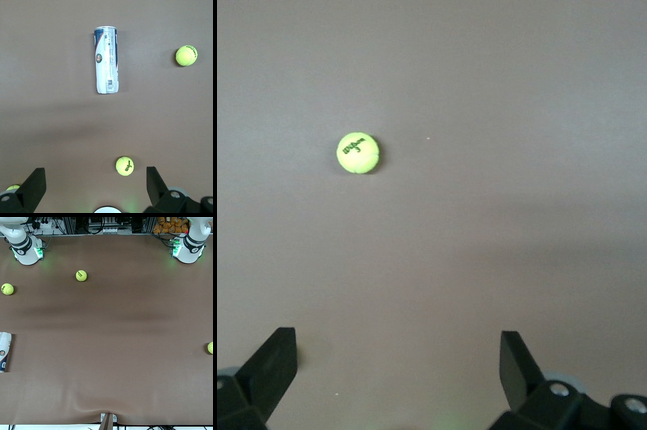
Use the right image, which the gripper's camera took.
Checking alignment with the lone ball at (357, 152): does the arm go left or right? left
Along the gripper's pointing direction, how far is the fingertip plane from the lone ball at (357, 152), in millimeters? 412
